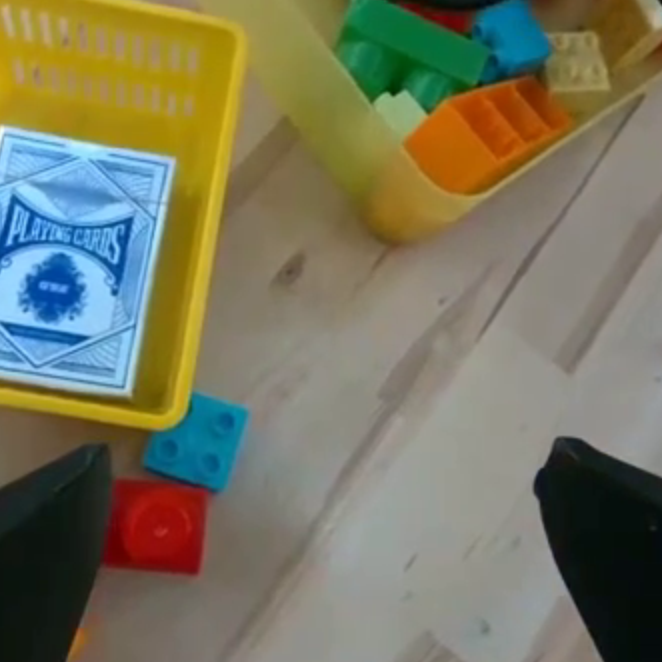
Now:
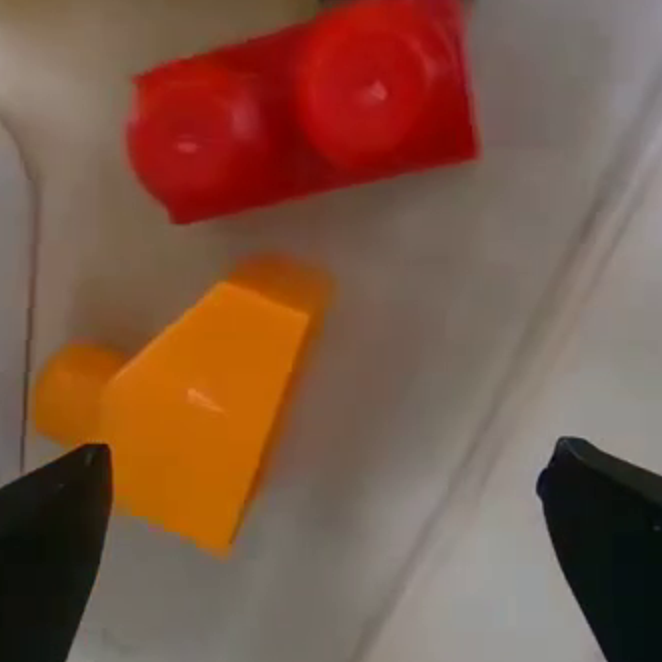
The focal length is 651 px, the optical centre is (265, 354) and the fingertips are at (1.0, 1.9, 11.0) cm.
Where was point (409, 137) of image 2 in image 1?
[171, 556]
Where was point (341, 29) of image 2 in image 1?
[152, 499]
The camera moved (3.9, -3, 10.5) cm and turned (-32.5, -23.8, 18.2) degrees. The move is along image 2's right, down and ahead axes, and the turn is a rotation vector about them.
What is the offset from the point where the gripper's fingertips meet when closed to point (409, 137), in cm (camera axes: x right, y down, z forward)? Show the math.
Same point in image 1: (171, 556)
Lens distortion: small
Corrected for the turn = (171, 556) rotated by (32.5, 23.8, -18.2) degrees = (458, 151)
Disparity in x = 458 - 409 = 49 px
Pixels from centre = 458 - 265 = 193 px
Depth = (focal length * move right - pixels from centre * move ahead) / disparity = (651 * 3.9 - 193 * 10.5) / 49 = (2538.9 - 2026.5) / 49 = 512.4 / 49 = 10.5 cm
Right of the camera = (x - centre x) * depth / focal length = (409 - 265) * 10.5 / 651 = 2.3 cm
Down from the camera = (y - centre y) * depth / focal length = (137 - 354) * 10.5 / 651 = -3.5 cm
Offset = (right, down, depth) - fingertips = (2.3, -3.5, 10.5) - (1.0, 1.9, 11.0) = (1.3, -5.4, -0.5) cm
If I closed now, would that point be between the fingertips? no
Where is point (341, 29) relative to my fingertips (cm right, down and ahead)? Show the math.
Same point in image 1: (152, 499)
Lens distortion: small
Corrected for the turn = (152, 499) rotated by (32.5, 23.8, -18.2) degrees = (422, 101)
Disparity in x = 422 - 341 = 81 px
Pixels from centre = 422 - 265 = 157 px
Depth = (focal length * move right - pixels from centre * move ahead) / disparity = (651 * 3.9 - 157 * 10.5) / 81 = (2538.9 - 1648.5) / 81 = 890.4 / 81 = 11.0 cm
Right of the camera = (x - centre x) * depth / focal length = (341 - 265) * 11.0 / 651 = 1.3 cm
Down from the camera = (y - centre y) * depth / focal length = (29 - 354) * 11.0 / 651 = -5.5 cm
Offset = (right, down, depth) - fingertips = (1.3, -5.5, 11.0) - (1.0, 1.9, 11.0) = (0.3, -7.4, 0.0) cm
If I closed now, would that point be between the fingertips? no
